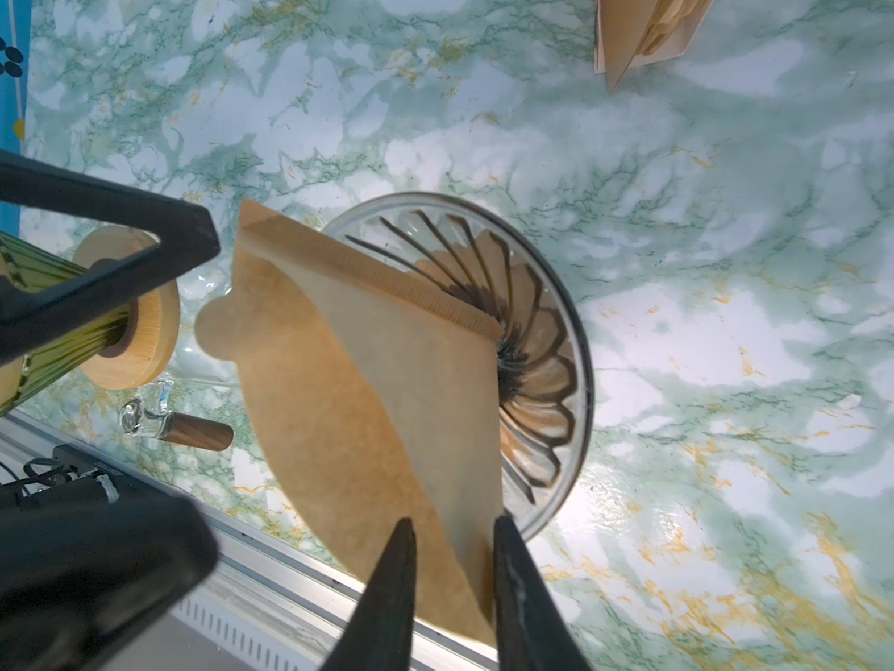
How much left-right adjustment before the fingers are lined up with the green dripper at (67, 367)? (Unit: cm) Reply in plain English.
Lining my fingers up with the green dripper at (67, 367) takes a sideways move of 21.0 cm left.
Give the along-axis distance from the fingertip plane to the green dripper at (67, 367). (Unit: cm) Reply in plain English.
Along where the gripper points, the separation between its tips and the green dripper at (67, 367) is 11.6 cm.
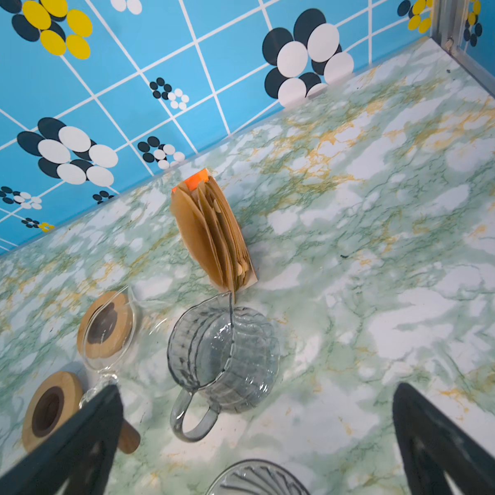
How much left-right adjustment before the fingers are lined up with the coffee filters at (210, 231)? (Unit: cm) Reply in plain English.
Lining my fingers up with the coffee filters at (210, 231) takes a sideways move of 5.5 cm left.
Give the along-axis distance from the fingertip plane to the coffee filters at (210, 231). (Unit: cm) Reply in plain English.
Along where the gripper points, the separation between its tips and the coffee filters at (210, 231) is 25.8 cm.
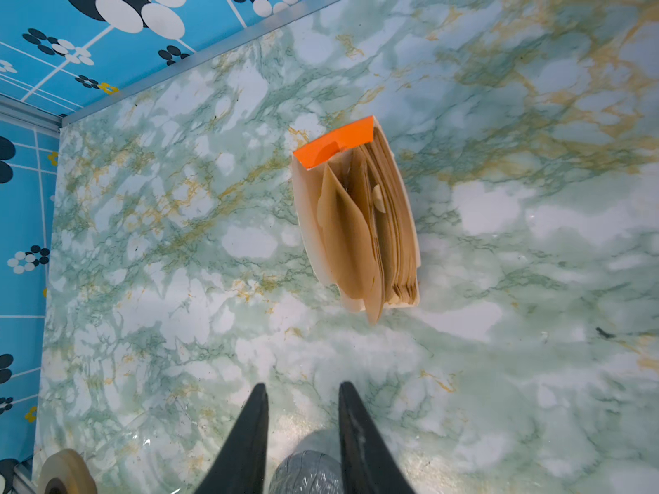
How much left-right adjustment before the fingers are lined up with the orange holder at (335, 144)? (Unit: cm) Reply in plain English.
Lining my fingers up with the orange holder at (335, 144) takes a sideways move of 2.2 cm right.
Give the along-axis distance from the fingertip plane to the orange holder at (335, 144). (Unit: cm) Reply in plain English.
Along where the gripper points, the separation between its tips and the orange holder at (335, 144) is 11.4 cm.
